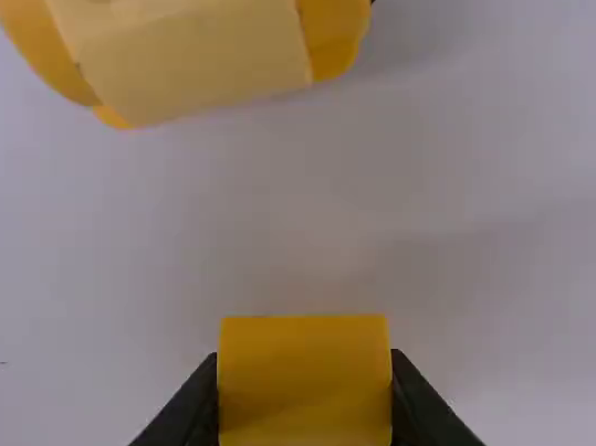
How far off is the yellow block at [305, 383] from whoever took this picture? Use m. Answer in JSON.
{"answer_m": 0.080}
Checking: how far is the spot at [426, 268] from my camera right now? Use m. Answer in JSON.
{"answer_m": 0.115}
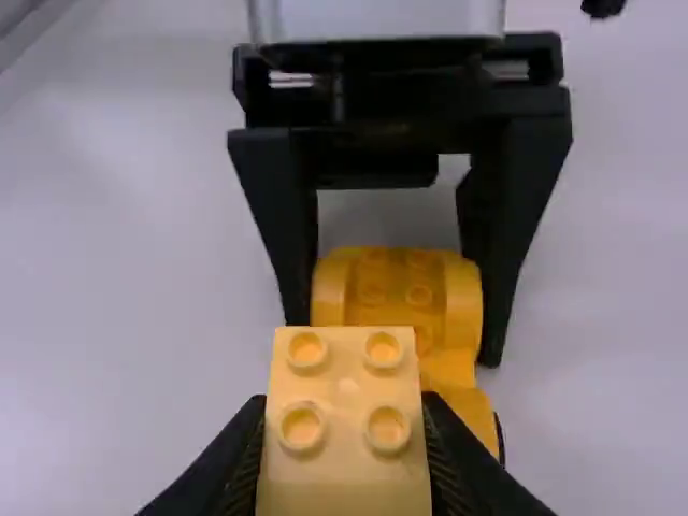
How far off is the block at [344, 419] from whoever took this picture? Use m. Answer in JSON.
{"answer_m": 0.083}
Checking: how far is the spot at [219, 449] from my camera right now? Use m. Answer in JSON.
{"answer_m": 0.068}
